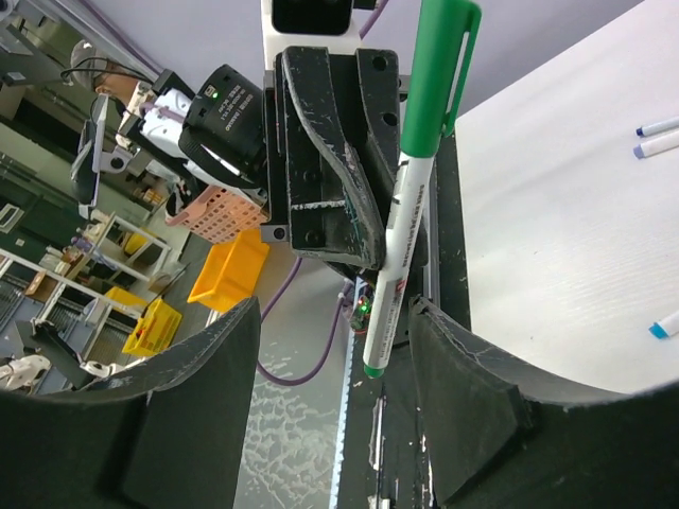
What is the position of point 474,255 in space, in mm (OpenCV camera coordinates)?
(155, -1, 473)

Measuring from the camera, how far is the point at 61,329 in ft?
10.364

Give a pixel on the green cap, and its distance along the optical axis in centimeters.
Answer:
[435, 74], 9.9 centimeters

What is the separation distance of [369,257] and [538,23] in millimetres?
586

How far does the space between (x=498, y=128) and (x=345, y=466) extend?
0.464m

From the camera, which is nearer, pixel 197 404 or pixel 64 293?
pixel 197 404

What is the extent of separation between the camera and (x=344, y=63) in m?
0.201

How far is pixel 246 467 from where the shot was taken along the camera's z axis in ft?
1.829

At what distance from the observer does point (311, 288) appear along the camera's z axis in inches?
26.81

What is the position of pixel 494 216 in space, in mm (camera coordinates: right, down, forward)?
(181, -45, 480)

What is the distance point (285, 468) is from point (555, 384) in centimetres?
50.0

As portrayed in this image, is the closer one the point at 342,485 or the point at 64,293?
the point at 342,485

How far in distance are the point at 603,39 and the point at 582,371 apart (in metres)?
0.419

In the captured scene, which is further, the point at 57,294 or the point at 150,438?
the point at 57,294

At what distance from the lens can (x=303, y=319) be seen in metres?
0.647

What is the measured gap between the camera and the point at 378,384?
1.530ft

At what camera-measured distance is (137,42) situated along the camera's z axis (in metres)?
0.681

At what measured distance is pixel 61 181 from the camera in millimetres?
4373
